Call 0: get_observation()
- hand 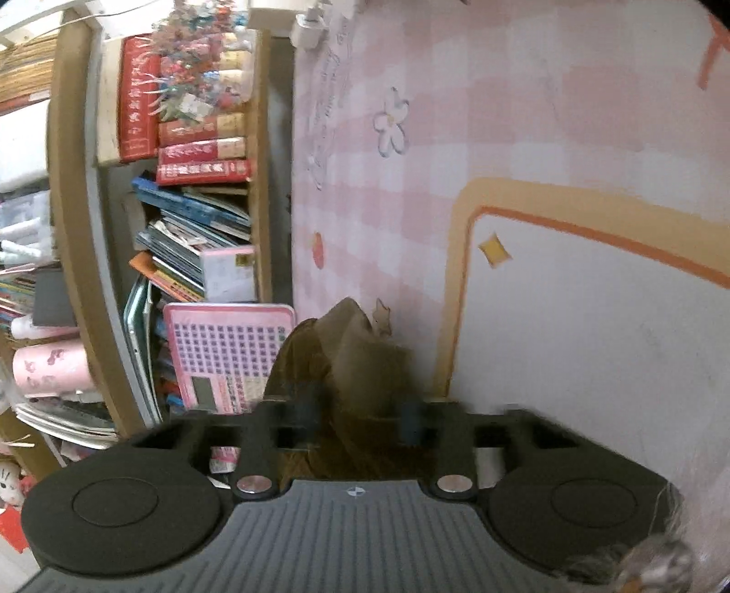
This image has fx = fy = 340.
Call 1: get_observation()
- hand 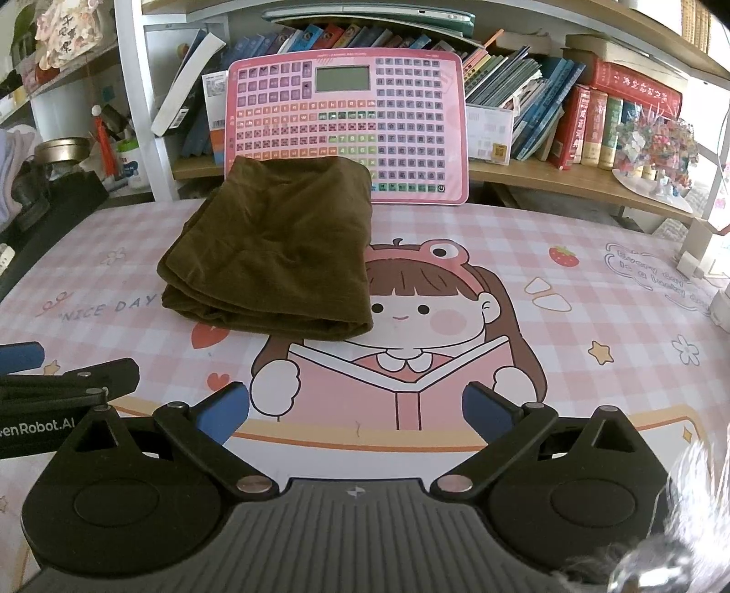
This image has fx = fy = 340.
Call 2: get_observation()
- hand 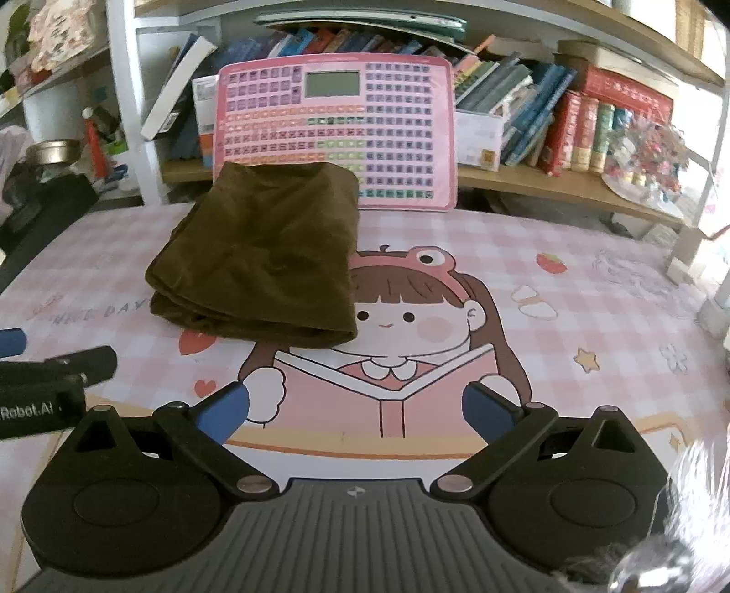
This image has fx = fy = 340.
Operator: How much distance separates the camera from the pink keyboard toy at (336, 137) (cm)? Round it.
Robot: 39cm
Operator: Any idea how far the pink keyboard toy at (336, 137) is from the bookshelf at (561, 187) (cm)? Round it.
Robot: 33cm
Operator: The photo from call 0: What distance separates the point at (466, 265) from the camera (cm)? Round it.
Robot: 15cm
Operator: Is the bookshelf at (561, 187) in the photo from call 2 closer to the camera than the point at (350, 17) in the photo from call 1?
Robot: no
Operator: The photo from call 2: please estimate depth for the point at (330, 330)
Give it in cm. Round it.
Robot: 24cm
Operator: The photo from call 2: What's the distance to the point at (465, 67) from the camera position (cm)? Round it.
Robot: 37cm
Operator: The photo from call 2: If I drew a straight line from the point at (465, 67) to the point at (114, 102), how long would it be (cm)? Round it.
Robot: 80cm
